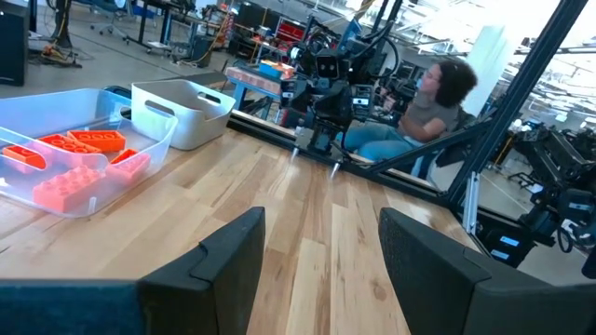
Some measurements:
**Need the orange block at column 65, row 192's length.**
2.7 in

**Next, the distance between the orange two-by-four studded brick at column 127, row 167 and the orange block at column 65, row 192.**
2.8 in

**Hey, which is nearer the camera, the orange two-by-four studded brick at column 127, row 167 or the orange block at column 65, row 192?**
The orange block

